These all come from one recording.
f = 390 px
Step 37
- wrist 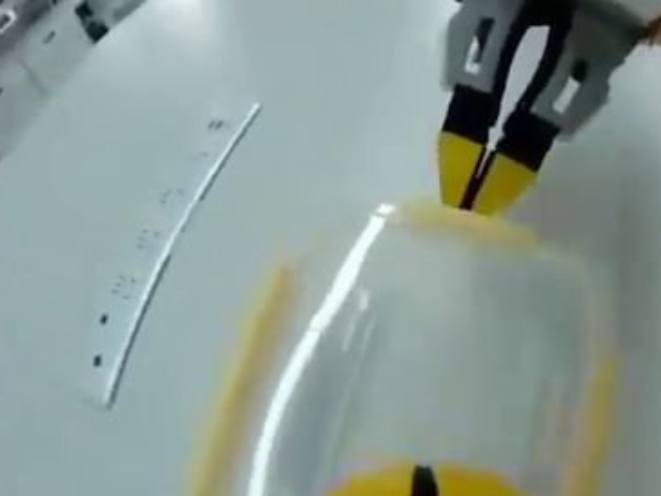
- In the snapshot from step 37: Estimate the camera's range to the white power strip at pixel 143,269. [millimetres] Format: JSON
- {"value_mm": 291}
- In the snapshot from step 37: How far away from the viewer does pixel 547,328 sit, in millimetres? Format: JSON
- {"value_mm": 201}
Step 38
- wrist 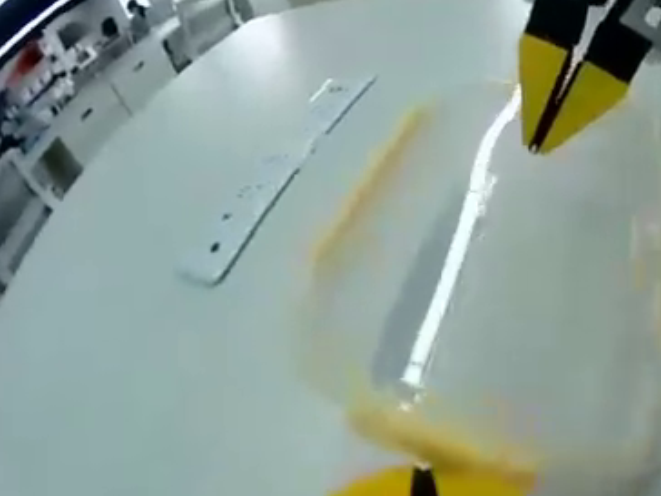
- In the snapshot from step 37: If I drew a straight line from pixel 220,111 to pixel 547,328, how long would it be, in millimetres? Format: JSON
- {"value_mm": 357}
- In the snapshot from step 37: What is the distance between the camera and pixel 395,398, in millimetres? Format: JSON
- {"value_mm": 202}
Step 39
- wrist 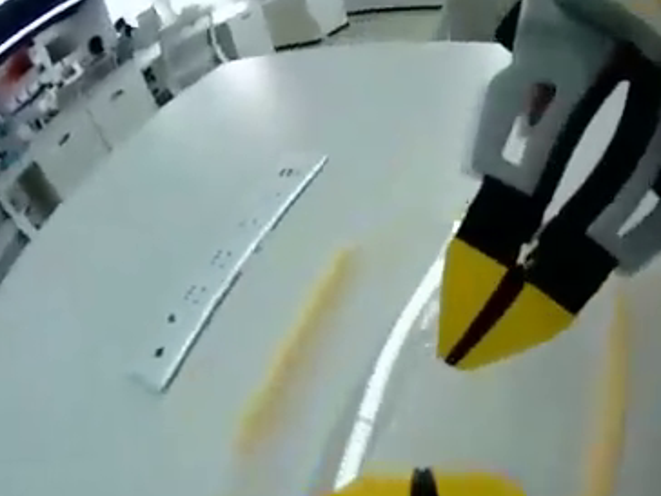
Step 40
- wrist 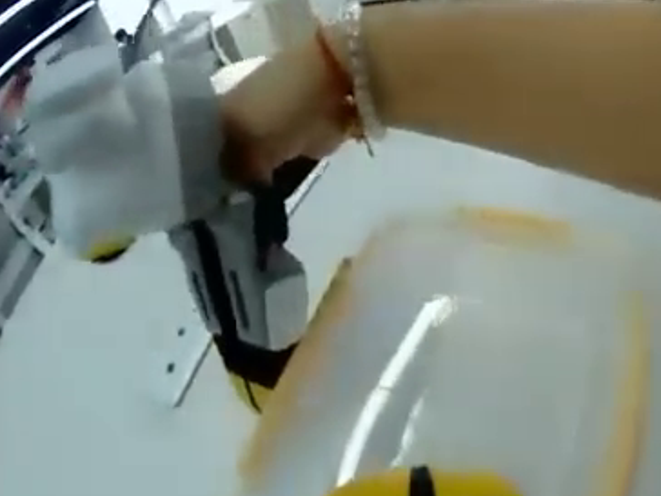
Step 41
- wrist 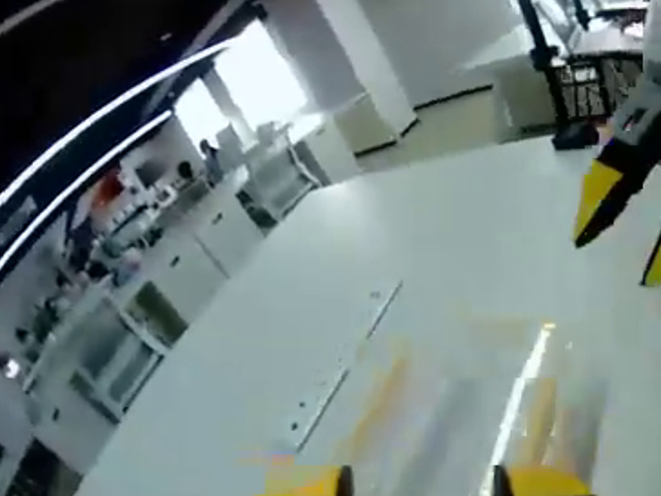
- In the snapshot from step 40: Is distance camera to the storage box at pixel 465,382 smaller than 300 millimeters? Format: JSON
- {"value": true}
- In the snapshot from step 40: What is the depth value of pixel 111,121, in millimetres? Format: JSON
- {"value_mm": 106}
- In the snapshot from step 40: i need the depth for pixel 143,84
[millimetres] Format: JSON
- {"value_mm": 109}
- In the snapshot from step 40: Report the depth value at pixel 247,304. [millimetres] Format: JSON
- {"value_mm": 154}
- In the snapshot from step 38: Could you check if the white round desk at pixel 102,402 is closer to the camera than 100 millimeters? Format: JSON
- {"value": false}
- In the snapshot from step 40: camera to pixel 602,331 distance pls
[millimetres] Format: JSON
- {"value_mm": 188}
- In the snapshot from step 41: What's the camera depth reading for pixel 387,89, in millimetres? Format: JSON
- {"value_mm": 4601}
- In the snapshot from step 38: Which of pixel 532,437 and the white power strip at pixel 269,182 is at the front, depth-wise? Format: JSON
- {"value": "pixel 532,437"}
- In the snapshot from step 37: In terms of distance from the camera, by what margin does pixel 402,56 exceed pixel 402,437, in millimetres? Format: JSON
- {"value_mm": 173}
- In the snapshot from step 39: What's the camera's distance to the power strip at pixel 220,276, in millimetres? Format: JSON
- {"value_mm": 342}
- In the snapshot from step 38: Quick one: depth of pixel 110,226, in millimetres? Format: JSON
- {"value_mm": 455}
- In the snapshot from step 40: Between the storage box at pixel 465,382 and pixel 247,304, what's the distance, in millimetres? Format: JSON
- {"value_mm": 135}
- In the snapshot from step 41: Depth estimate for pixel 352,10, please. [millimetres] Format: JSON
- {"value_mm": 4352}
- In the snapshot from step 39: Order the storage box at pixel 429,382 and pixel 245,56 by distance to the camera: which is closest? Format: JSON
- {"value": "storage box at pixel 429,382"}
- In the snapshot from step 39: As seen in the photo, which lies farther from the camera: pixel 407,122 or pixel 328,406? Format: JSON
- {"value": "pixel 407,122"}
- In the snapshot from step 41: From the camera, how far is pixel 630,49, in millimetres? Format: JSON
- {"value_mm": 513}
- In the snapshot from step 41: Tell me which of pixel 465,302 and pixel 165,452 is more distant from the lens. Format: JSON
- {"value": "pixel 165,452"}
